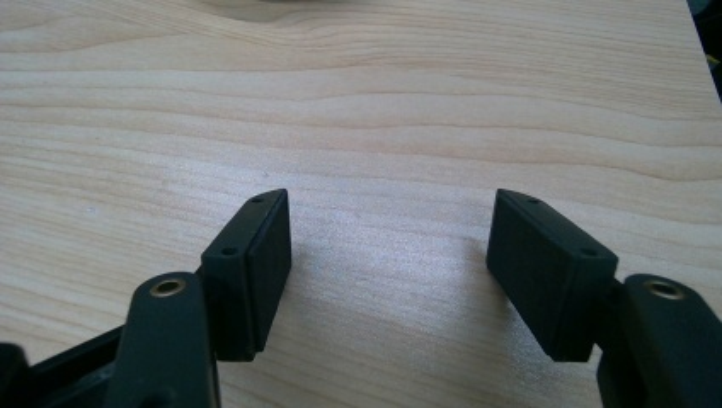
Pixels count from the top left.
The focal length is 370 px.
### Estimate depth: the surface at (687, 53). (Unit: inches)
6.1 inches

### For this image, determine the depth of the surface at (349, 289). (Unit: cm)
11.0 centimetres

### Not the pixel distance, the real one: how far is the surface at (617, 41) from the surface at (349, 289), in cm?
15.6 centimetres

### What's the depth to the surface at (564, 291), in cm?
6.9 centimetres

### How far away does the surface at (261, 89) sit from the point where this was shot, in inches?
5.7 inches

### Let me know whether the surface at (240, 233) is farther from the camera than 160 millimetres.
Nope

